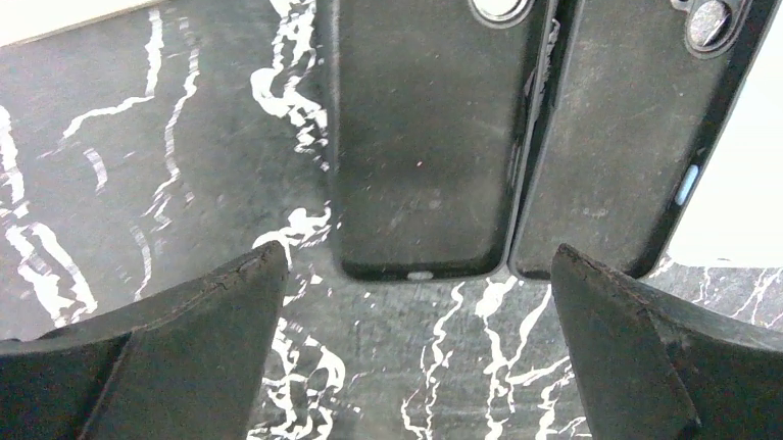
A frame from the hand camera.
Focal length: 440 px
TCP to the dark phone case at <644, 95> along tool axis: 6.3 centimetres
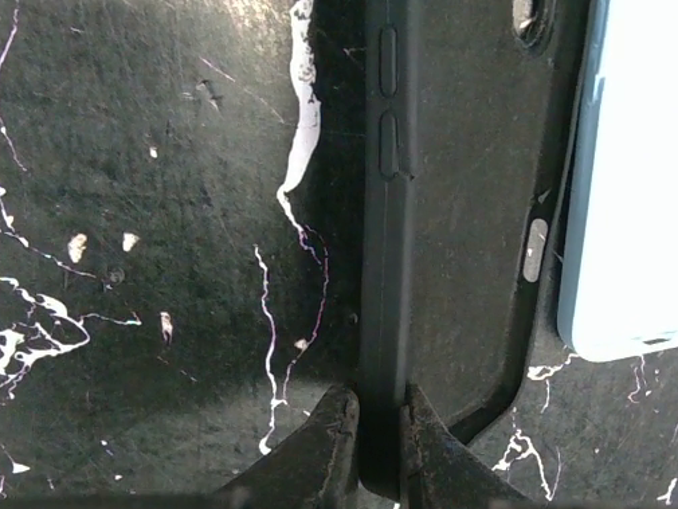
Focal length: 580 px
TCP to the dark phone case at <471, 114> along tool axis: 5.2 centimetres
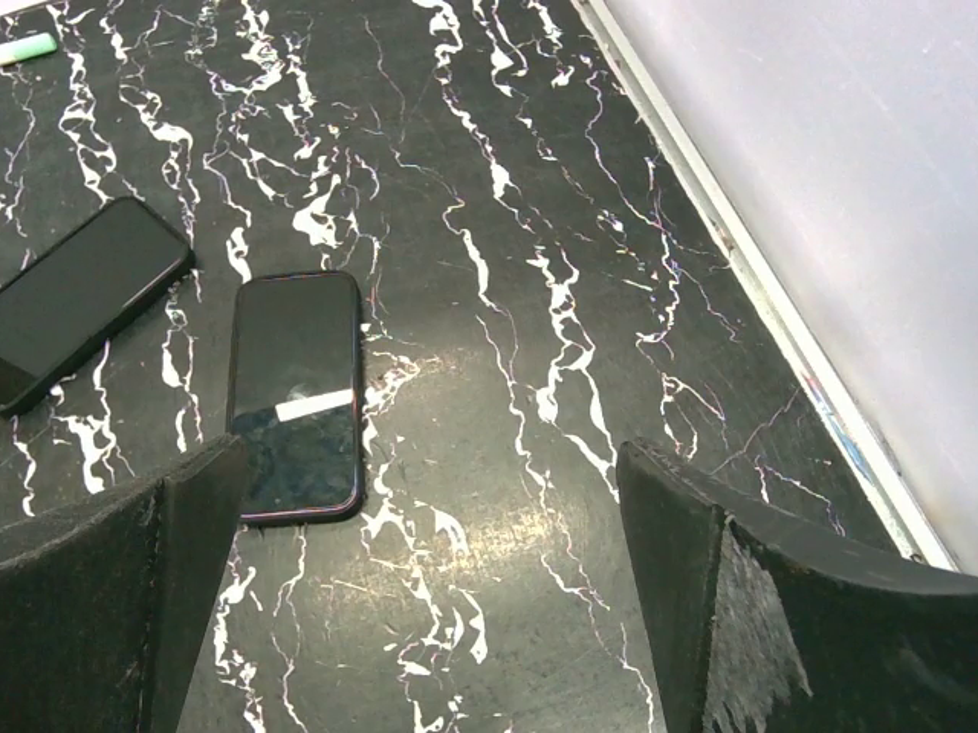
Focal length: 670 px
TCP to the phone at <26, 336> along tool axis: 19.3 centimetres
